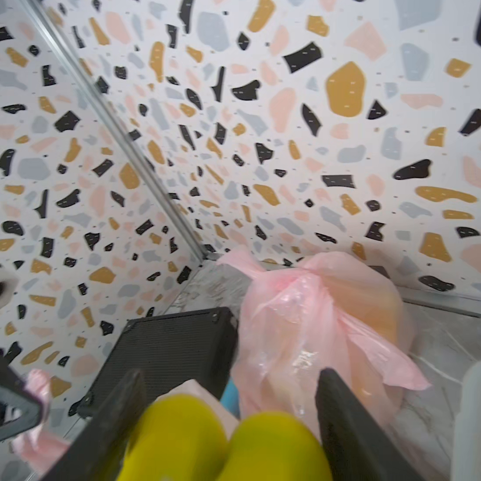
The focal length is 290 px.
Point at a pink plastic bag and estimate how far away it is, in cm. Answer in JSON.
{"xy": [322, 314], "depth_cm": 34.0}
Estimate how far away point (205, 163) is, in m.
0.66
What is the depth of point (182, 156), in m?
0.69
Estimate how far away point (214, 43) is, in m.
0.46
